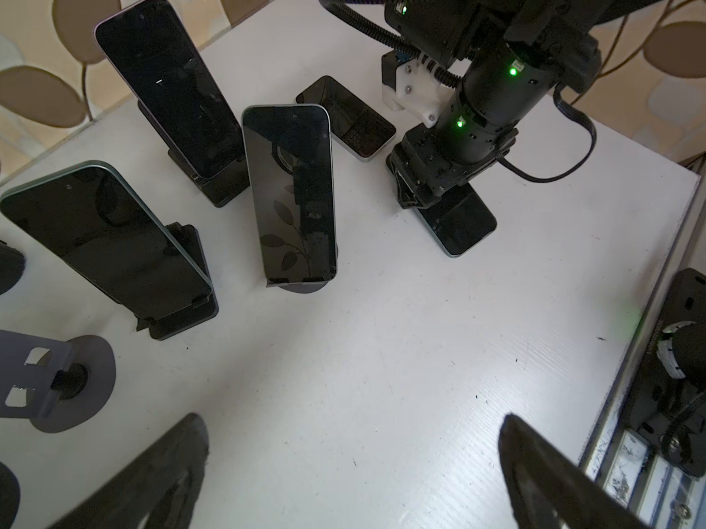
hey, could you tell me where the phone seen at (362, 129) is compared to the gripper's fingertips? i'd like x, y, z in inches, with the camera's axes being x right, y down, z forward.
0.5, -8.9, 12.6
